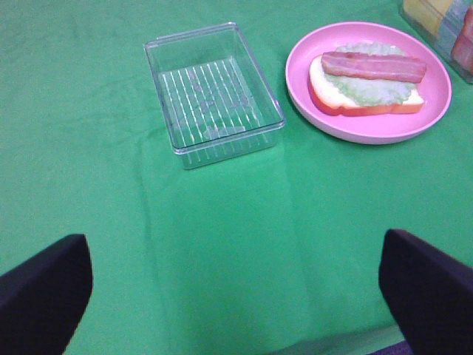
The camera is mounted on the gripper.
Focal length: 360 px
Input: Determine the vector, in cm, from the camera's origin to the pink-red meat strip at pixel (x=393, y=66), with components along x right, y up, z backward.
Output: (20.9, 12.5, -48.6)
